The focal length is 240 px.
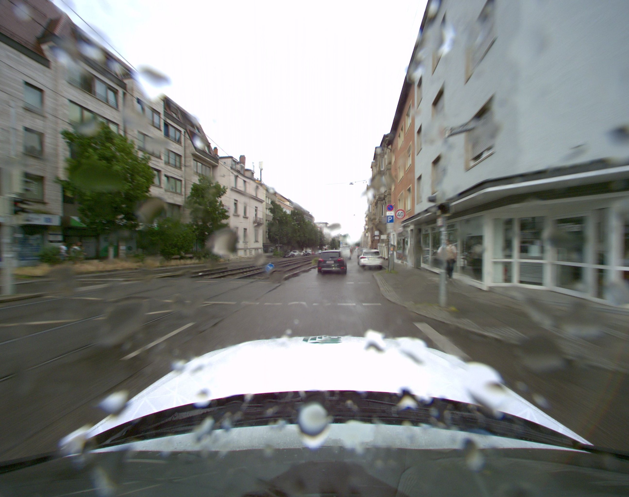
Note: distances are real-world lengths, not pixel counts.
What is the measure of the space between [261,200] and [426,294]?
1677 inches

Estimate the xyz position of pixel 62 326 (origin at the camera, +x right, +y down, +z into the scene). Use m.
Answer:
(-5.44, 1.67, 5.00)

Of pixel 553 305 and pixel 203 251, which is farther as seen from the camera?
pixel 203 251

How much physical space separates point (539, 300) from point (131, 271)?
23367 millimetres

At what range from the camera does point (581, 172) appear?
4449 mm

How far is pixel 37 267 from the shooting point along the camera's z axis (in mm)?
17061

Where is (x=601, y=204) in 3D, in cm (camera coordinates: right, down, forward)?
(601, -89, 501)

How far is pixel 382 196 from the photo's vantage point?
35.1 metres

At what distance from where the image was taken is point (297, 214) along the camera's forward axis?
231ft

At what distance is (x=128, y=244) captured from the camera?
24002 mm

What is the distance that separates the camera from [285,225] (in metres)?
55.2

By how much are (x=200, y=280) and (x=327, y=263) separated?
6898 mm

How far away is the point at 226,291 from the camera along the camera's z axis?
30.0 feet

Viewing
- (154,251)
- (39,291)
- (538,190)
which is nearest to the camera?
(538,190)

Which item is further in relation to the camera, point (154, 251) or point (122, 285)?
point (154, 251)

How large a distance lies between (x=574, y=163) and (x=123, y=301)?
12462mm

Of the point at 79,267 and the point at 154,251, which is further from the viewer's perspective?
the point at 154,251

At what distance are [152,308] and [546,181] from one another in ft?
32.5

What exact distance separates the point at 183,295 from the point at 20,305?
4099 mm

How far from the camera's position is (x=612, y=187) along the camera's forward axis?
185 inches

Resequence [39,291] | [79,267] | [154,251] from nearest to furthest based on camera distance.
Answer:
1. [39,291]
2. [79,267]
3. [154,251]

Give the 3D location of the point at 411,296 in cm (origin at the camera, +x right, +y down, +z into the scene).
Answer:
(274, 144, 692)

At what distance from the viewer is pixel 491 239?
7268 mm
